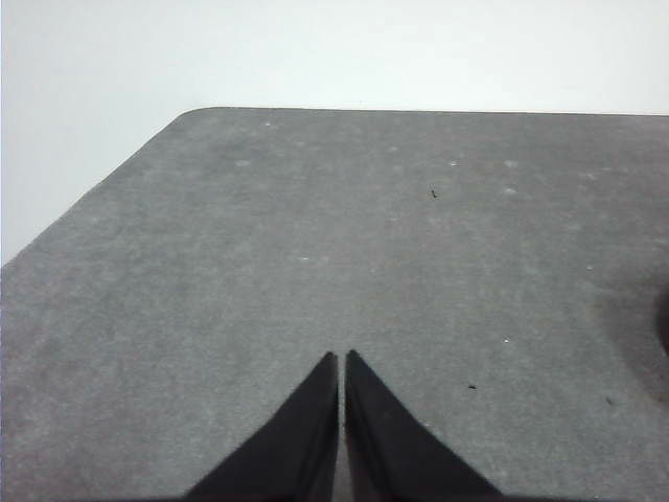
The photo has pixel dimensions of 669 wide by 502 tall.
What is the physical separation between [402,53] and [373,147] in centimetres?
16.8

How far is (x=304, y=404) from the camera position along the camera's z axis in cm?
9.3

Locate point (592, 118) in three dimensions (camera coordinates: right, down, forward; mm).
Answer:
(349, -186, 667)

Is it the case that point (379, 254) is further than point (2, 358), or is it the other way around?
point (379, 254)

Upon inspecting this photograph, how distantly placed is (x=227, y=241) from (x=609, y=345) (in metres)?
0.287

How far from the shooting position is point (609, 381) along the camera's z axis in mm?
271

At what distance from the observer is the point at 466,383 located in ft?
0.885

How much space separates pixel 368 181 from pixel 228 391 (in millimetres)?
289

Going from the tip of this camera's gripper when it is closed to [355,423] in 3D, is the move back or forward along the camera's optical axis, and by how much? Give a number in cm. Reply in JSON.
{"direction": "back", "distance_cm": 2.7}

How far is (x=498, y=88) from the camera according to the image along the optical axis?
26.35 inches

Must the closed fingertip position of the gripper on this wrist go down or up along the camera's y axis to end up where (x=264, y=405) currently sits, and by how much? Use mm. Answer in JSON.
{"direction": "down", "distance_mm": 53}

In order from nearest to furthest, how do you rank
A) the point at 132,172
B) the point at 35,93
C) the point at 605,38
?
the point at 132,172 < the point at 605,38 < the point at 35,93

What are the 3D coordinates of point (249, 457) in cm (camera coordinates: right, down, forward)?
(-1.5, 3.3, 7.6)

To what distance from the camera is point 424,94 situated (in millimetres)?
677

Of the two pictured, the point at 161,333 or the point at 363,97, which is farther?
the point at 363,97

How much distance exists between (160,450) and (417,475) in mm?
202

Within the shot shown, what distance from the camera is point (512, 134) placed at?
617mm

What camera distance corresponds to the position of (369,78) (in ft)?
2.194

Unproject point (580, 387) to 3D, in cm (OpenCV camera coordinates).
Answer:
(13.3, 7.6, 26.7)

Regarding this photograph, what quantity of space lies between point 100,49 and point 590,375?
0.705 m

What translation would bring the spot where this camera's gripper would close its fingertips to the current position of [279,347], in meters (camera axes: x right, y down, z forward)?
(-0.040, 0.029, 0.169)

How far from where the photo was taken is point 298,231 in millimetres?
409

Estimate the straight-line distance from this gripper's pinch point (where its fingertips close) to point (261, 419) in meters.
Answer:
0.145

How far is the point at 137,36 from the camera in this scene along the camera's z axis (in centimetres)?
65.0

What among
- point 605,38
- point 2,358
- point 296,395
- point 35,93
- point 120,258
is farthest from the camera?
point 35,93

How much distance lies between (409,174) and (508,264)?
17.9cm

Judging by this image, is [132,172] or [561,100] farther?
[561,100]
